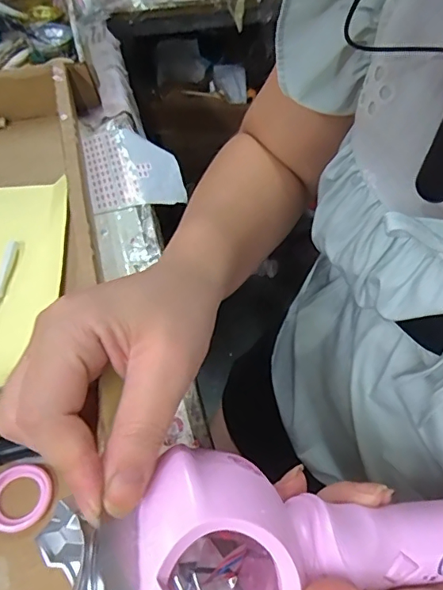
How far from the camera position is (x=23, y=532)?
279 mm

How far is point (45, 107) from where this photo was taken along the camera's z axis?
0.49 metres

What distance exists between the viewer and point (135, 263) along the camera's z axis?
40.4cm

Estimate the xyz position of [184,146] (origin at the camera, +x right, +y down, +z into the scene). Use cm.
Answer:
(-6.8, -28.0, 91.1)

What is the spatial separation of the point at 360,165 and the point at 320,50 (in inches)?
2.39

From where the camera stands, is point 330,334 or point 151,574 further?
point 330,334

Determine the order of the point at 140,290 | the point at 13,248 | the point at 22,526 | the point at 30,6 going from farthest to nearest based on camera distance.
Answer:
the point at 30,6 → the point at 13,248 → the point at 22,526 → the point at 140,290

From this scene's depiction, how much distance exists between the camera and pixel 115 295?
0.20 meters

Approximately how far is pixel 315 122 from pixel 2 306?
0.26m

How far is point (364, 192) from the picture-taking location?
0.26m

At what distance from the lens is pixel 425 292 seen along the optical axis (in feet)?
0.81

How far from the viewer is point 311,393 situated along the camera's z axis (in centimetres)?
40.9

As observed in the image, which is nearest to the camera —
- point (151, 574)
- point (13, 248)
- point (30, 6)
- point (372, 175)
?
point (151, 574)

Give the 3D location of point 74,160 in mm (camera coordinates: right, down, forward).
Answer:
(-116, -107, 390)

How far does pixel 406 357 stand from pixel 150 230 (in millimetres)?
238

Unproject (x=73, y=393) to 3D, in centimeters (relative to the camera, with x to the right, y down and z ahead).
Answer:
(-5.3, 3.5, 17.4)

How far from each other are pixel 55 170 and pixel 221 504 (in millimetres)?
363

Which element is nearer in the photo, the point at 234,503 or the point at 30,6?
the point at 234,503

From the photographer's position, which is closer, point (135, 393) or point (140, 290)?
point (135, 393)

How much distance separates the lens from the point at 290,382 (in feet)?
1.40

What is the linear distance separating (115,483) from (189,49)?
93.5 centimetres

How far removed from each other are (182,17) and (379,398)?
59.8cm

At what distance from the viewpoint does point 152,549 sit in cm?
17.3
